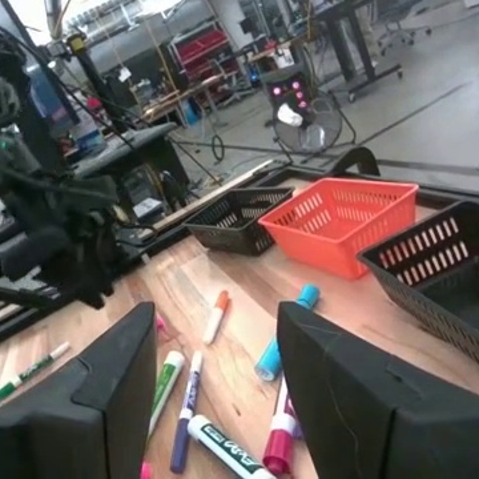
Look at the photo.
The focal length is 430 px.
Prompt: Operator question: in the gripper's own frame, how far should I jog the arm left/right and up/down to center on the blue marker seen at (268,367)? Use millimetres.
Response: Right by 68 millimetres, down by 176 millimetres.

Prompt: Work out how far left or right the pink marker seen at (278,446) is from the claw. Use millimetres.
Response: Right by 59 millimetres.

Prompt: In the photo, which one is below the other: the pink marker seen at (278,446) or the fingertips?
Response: The pink marker seen at (278,446).

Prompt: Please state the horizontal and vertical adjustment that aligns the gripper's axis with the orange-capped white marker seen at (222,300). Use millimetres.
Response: Right by 43 millimetres, down by 187 millimetres.

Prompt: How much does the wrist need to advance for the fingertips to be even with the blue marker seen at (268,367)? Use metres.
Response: ~0.21 metres.

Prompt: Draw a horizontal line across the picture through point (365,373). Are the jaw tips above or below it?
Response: Above.

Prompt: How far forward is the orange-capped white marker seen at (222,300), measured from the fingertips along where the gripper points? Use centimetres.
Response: ~35 centimetres.

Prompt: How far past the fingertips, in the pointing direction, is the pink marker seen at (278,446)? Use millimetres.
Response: ~128 millimetres.

